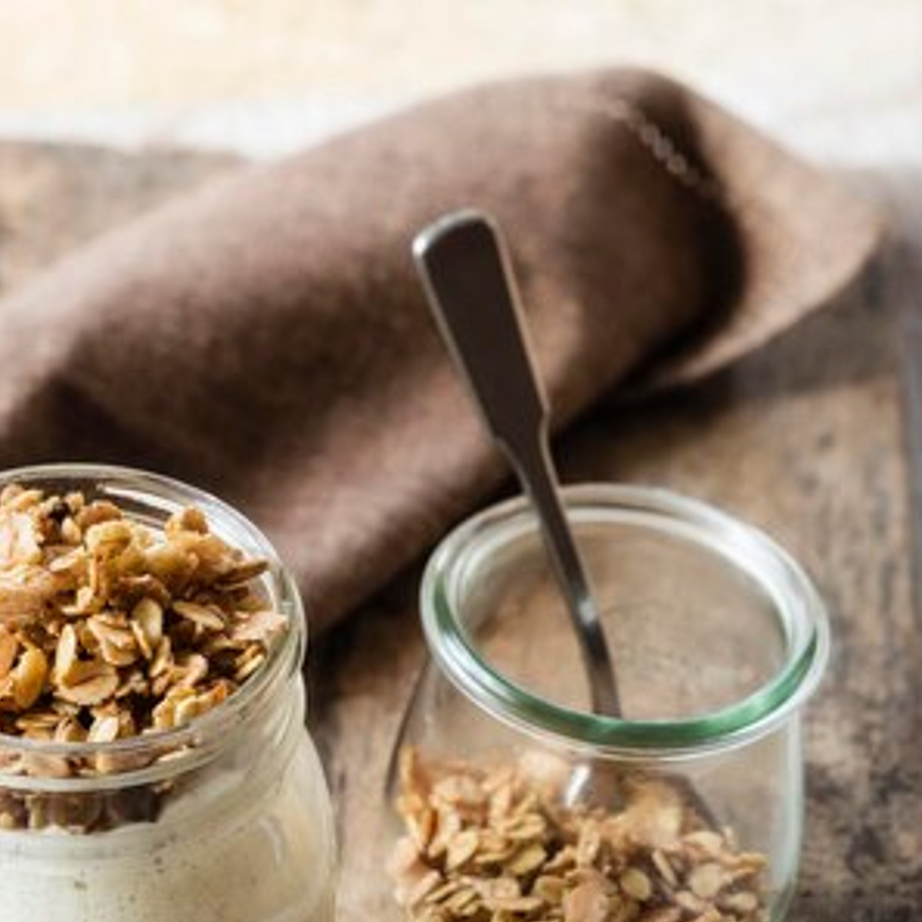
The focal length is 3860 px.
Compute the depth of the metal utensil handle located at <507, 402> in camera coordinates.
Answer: 68 cm
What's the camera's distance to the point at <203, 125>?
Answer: 88 cm
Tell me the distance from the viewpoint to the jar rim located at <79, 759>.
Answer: 56 cm
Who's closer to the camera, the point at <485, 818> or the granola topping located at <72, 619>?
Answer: The granola topping located at <72, 619>
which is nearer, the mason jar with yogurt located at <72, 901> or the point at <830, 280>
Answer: The mason jar with yogurt located at <72, 901>
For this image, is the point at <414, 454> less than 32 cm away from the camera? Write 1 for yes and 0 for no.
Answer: 0
